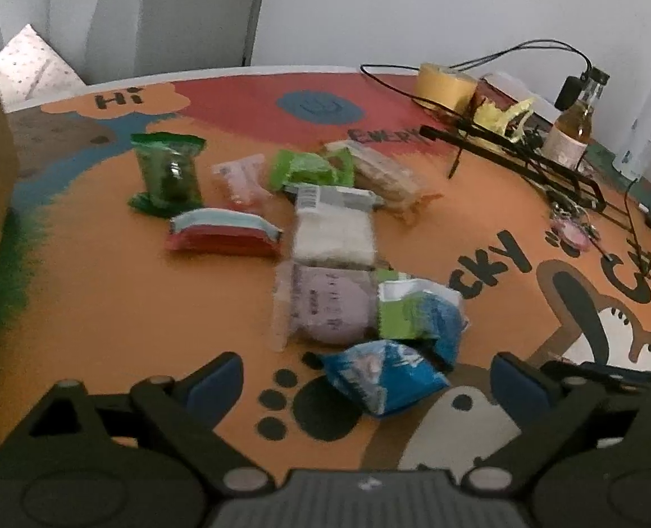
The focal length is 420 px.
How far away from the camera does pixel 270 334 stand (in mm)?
216

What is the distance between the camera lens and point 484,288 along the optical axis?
273mm

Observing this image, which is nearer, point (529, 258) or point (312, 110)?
point (529, 258)

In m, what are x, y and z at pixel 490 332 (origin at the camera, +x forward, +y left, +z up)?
(0.244, -0.102, -0.043)

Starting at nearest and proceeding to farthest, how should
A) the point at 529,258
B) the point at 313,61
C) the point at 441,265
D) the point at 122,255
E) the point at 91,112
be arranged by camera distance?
the point at 122,255, the point at 441,265, the point at 529,258, the point at 91,112, the point at 313,61

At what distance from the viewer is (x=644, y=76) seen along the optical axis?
0.550 metres

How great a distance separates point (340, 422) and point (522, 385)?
0.328 ft

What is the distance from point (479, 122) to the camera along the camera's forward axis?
1.504ft

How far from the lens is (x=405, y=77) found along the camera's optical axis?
594 mm

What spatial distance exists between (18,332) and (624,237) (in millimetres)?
545

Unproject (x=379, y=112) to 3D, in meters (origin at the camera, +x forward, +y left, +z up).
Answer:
(0.465, -0.061, 0.177)

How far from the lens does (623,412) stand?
7.2 cm

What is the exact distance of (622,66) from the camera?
58.3 centimetres

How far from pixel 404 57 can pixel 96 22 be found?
0.830 m

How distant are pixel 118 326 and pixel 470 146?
15.00 inches

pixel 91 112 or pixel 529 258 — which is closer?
pixel 529 258

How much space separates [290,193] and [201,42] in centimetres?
183.4

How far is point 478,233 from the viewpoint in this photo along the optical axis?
321mm

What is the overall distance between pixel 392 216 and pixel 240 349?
0.162 metres

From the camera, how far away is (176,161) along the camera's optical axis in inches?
9.81

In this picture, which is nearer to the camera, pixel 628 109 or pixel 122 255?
pixel 122 255

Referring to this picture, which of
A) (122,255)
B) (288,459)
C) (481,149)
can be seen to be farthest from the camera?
(481,149)

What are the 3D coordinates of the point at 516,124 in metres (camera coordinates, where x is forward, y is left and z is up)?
(0.460, -0.233, 0.174)
